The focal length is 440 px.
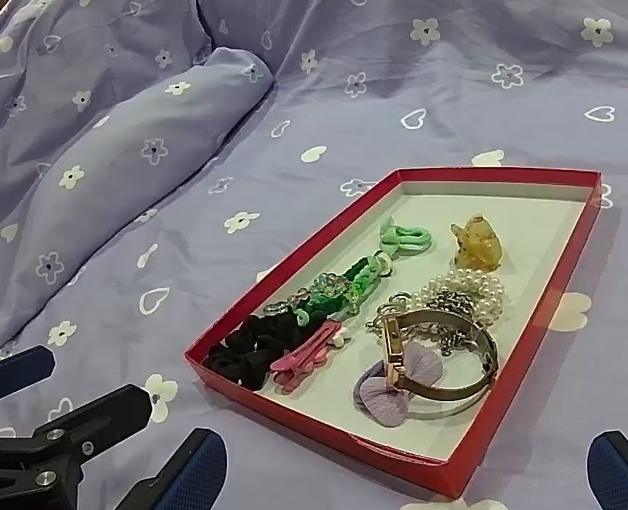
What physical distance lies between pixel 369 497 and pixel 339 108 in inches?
23.44

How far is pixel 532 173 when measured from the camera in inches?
13.70

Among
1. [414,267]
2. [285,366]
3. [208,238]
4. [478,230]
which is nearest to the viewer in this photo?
[285,366]

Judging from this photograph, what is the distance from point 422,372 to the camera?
22.0 centimetres

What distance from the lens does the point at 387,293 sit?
12.44 inches

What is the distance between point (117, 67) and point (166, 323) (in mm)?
675

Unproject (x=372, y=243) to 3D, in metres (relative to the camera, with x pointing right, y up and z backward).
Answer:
(0.051, 0.010, -0.385)

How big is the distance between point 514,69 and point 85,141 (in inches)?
26.63

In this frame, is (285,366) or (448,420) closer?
(448,420)

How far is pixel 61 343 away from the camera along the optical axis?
0.442 m

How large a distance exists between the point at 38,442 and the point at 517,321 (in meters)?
0.248

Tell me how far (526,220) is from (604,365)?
171 millimetres

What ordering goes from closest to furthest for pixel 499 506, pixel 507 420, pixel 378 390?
pixel 499 506, pixel 507 420, pixel 378 390

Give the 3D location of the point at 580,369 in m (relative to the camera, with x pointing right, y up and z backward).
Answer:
(0.135, -0.057, -0.188)

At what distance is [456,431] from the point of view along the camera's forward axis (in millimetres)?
188

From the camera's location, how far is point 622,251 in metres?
0.252

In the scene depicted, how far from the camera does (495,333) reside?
23.6cm

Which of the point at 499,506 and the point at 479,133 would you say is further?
the point at 479,133

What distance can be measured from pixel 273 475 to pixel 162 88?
0.729 metres

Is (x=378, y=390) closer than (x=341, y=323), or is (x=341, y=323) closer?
(x=378, y=390)

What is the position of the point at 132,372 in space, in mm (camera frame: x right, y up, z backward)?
(-162, -95, -350)

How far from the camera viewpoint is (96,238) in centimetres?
61.5

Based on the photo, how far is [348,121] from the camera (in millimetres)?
628
